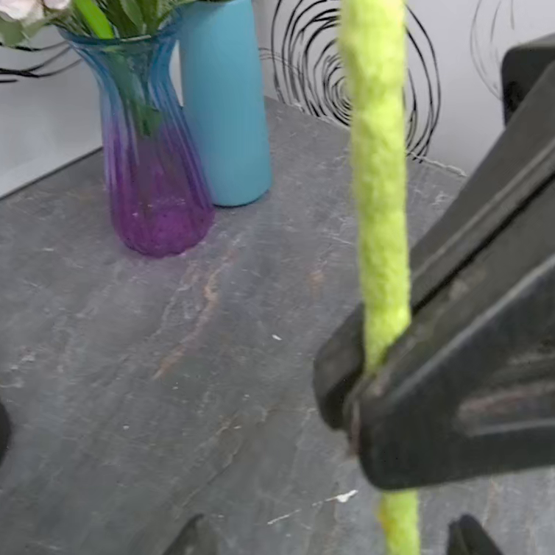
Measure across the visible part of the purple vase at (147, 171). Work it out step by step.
Actual span ≈ 20.7 cm
Edge pixels: (120, 38), (164, 254)
Span in the image = √((164 - 120)² + (254 - 38)²) = 220 px
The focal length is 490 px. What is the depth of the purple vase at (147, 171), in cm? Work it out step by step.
Depth = focal length × actual span / span in the image = 490 × 20.7 / 220 = 46.1 cm
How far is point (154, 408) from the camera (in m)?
0.410
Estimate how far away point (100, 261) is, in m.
0.526
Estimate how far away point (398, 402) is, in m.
0.069
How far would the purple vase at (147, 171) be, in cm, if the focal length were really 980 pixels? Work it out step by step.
Depth = focal length × actual span / span in the image = 980 × 20.7 / 220 = 92.2 cm
